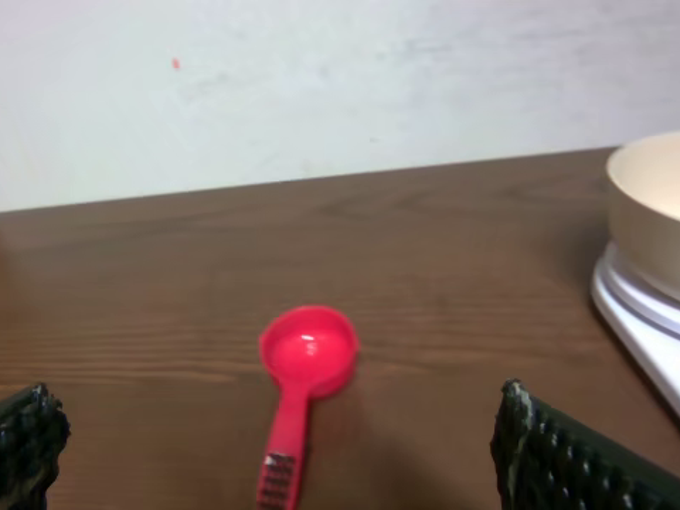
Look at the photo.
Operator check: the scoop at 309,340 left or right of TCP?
right

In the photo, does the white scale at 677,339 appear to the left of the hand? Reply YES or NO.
NO

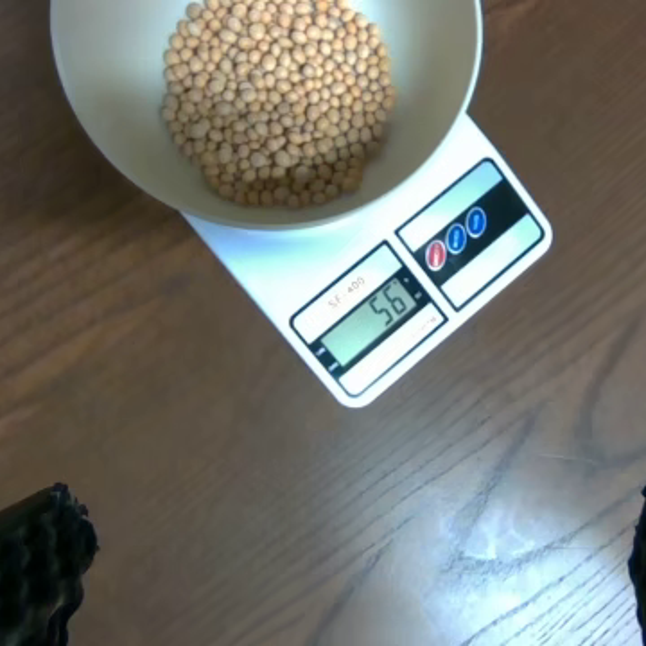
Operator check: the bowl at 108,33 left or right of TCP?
left

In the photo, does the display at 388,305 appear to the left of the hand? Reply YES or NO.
NO

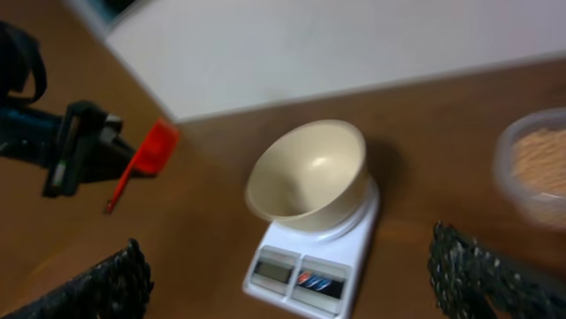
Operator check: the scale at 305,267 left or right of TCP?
right

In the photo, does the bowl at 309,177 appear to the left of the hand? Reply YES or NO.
NO

